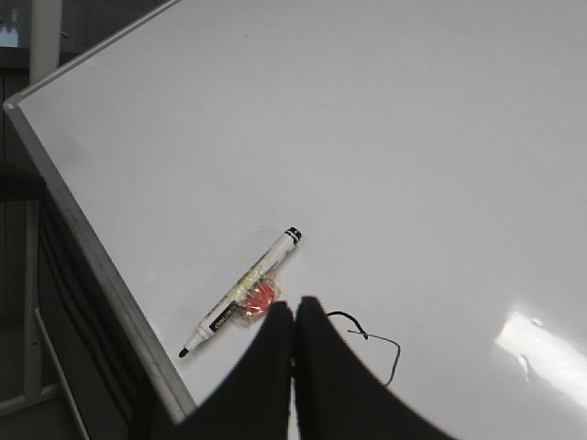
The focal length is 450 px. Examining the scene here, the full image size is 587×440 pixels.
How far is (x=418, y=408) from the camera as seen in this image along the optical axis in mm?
310

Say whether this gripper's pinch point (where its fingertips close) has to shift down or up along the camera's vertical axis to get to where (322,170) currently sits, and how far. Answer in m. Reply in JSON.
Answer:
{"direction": "up", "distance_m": 0.072}

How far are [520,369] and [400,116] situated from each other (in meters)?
0.263

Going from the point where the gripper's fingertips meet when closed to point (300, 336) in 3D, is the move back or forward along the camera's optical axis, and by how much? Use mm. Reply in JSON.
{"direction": "back", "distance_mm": 25}

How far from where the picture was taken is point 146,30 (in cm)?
66.8

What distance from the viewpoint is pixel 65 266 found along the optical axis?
0.654m

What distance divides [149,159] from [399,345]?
0.340 metres

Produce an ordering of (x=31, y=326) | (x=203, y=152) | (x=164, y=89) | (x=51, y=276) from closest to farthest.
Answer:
(x=203, y=152), (x=164, y=89), (x=51, y=276), (x=31, y=326)

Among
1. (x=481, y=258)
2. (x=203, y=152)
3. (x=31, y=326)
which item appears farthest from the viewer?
(x=31, y=326)

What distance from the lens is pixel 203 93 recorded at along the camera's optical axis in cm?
55.9

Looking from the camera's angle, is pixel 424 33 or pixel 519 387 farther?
pixel 424 33

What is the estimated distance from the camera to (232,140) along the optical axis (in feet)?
1.644

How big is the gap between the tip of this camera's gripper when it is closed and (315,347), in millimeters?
31

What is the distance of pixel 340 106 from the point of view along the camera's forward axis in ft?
1.622

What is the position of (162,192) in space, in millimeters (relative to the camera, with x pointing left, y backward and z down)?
(143, -479, -19)

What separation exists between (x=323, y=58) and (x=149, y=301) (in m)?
0.344

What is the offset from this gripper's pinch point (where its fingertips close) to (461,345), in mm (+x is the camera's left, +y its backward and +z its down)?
(-118, -209, 65)

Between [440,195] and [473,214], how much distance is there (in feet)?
0.108

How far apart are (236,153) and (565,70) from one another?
1.134ft

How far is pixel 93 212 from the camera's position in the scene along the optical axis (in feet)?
1.588

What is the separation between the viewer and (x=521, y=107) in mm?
439

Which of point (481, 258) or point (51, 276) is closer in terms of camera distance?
point (481, 258)

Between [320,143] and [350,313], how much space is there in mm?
190

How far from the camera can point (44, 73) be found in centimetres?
66.6

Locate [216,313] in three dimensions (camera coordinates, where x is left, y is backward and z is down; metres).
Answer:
(0.065, -0.366, 0.084)

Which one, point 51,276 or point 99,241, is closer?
point 99,241

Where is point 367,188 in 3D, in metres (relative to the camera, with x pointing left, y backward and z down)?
(-0.066, -0.424, -0.021)
